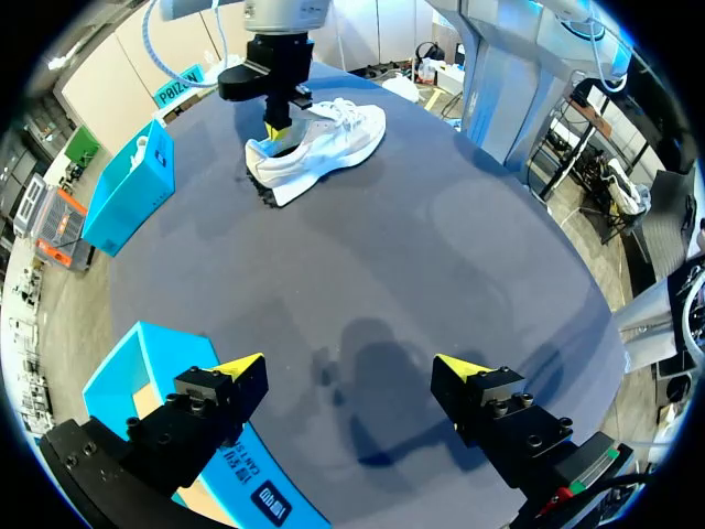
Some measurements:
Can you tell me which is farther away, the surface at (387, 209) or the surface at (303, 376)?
surface at (387, 209)
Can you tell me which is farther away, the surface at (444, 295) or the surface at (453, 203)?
surface at (453, 203)
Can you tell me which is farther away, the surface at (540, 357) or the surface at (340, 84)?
surface at (340, 84)
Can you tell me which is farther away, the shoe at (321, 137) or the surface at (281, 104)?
shoe at (321, 137)
